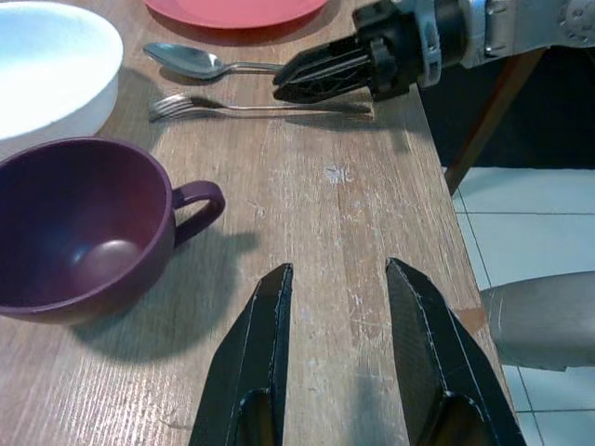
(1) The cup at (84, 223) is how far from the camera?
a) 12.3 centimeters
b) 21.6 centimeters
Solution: b
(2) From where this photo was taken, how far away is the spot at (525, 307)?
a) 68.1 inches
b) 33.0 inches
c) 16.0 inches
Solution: c
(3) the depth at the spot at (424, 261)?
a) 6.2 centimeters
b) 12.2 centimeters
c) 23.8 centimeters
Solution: c
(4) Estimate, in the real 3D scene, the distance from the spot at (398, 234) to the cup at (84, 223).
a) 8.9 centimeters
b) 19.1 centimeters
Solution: b
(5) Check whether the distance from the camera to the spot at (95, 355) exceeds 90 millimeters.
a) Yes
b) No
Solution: a
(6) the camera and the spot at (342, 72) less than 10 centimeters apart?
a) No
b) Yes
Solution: a
